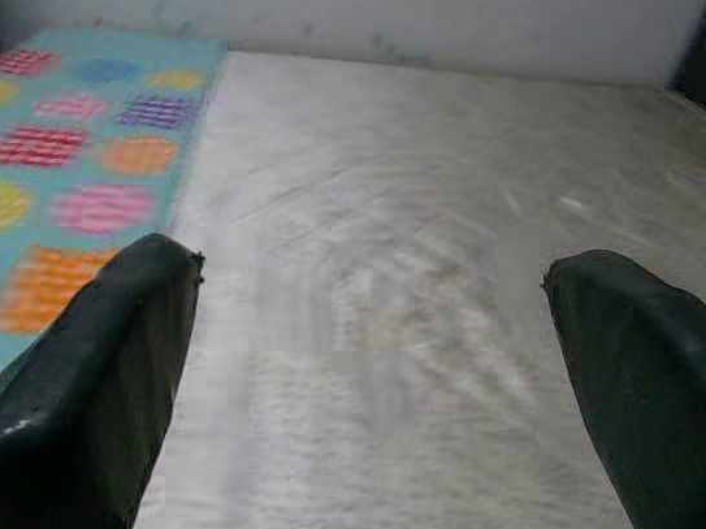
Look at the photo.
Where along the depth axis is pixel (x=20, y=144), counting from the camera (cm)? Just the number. 80.5
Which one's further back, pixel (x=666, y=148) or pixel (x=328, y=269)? pixel (x=666, y=148)
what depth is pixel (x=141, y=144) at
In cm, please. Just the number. 85.3
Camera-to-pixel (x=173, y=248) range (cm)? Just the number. 9.0
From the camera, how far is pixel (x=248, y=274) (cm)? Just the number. 64.8
